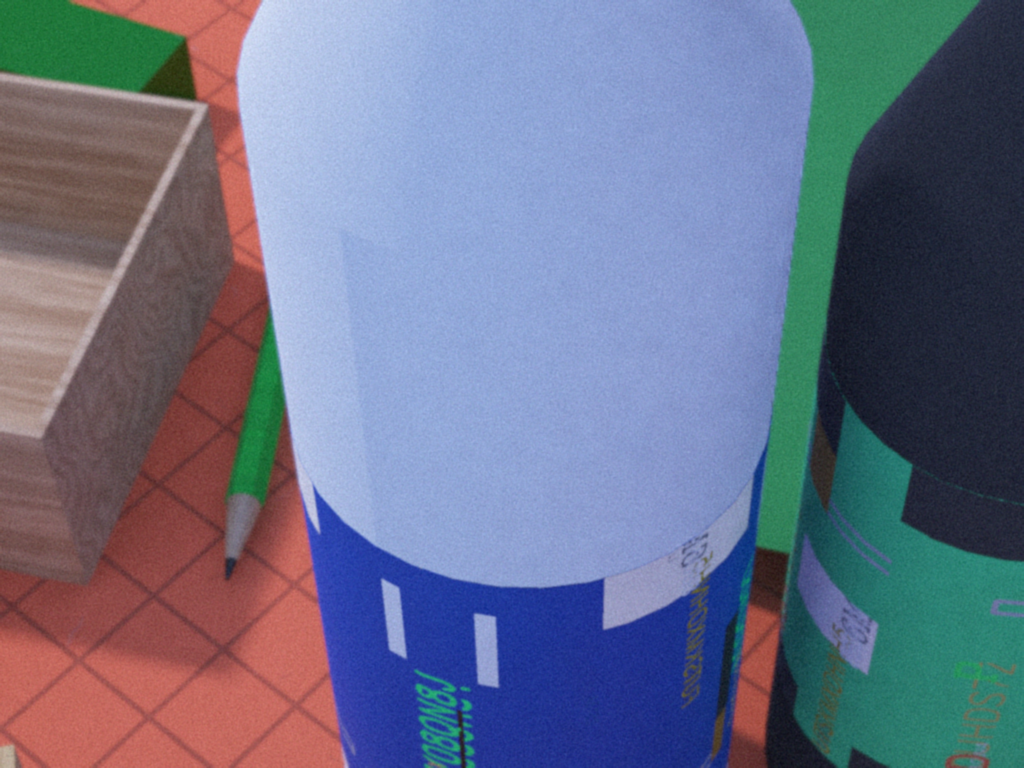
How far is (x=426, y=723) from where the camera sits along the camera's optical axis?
383mm

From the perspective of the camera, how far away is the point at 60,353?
1.901ft

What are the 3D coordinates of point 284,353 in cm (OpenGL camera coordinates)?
(-3.8, 0.5, -33.6)

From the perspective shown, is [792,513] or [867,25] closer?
[792,513]

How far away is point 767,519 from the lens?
51.7 cm

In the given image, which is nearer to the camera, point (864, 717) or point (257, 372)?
point (864, 717)

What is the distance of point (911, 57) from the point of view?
650 millimetres

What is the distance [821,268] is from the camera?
0.595 metres

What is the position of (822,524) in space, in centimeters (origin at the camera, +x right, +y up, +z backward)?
(6.2, -2.8, -40.2)

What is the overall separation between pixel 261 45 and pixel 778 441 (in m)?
0.280

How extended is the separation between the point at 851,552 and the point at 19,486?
0.713 feet

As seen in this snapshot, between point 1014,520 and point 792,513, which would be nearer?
point 1014,520

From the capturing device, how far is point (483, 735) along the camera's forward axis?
379 millimetres

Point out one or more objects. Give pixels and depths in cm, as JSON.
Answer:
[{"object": "pencil", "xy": [255, 447], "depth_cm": 54.7}]

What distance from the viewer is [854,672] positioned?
0.418m

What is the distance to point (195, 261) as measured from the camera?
0.571 m

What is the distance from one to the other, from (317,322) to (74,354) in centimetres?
20.6

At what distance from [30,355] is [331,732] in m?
0.155
